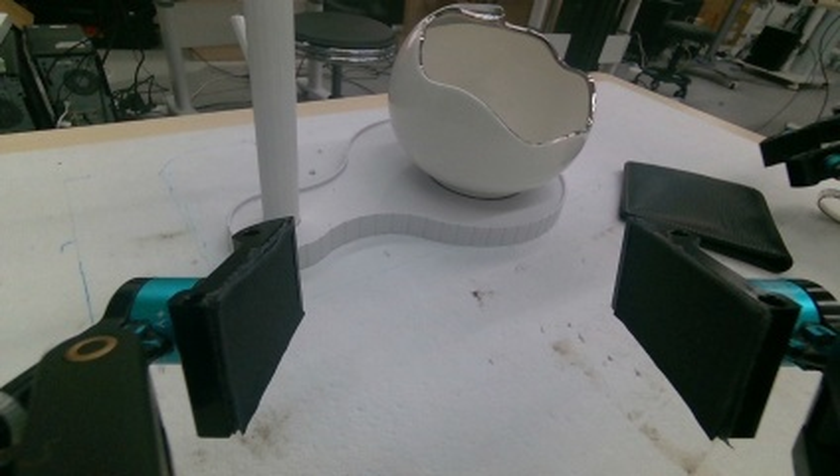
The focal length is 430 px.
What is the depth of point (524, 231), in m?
0.28
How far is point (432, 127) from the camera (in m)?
0.25
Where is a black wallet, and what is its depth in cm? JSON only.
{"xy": [716, 209], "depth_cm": 33.5}
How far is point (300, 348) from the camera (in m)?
0.20
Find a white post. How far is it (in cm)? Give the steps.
Position in the image: (282, 133)
Endpoints: (254, 112), (293, 109)
Size in the image = √((293 - 254)² + (112 - 109)²) = 39 px
Real size ≈ 1.8 cm
Depth = focal length × real size / size in the image = 430 × 1.8 / 39 = 19.8 cm
